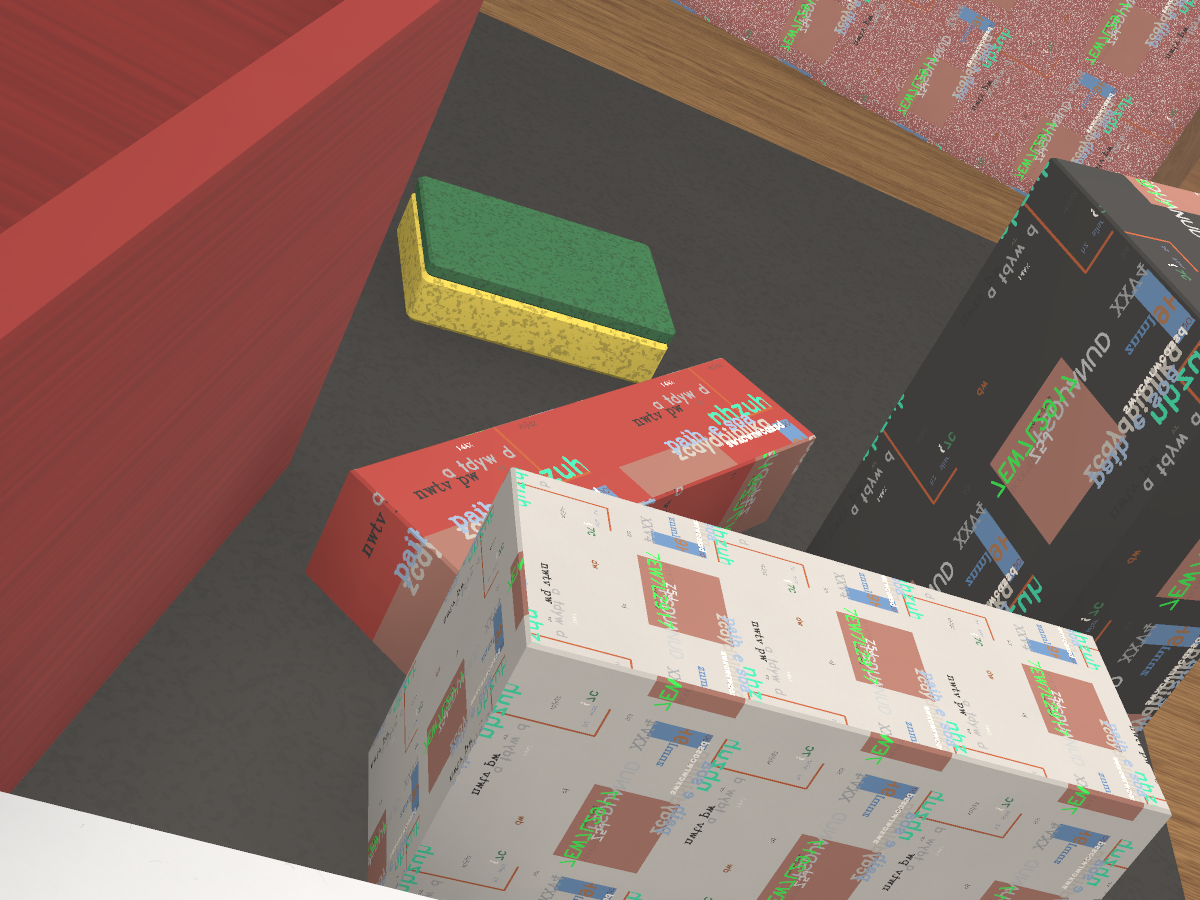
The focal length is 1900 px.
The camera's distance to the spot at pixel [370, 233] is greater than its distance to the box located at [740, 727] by 9.4 cm.
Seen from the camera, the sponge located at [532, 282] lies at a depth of 65.7 cm.
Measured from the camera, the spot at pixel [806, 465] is 68.9 cm away.
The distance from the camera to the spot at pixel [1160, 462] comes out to 47.8 cm.
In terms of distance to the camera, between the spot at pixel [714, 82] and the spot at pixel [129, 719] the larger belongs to the spot at pixel [714, 82].
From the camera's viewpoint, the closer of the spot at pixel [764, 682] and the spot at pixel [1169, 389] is the spot at pixel [764, 682].
